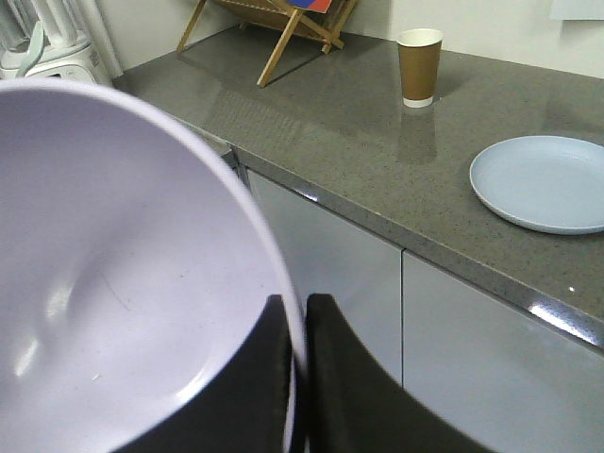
real length of the cup located at (418, 42) (meters)?
Answer:
0.148 m
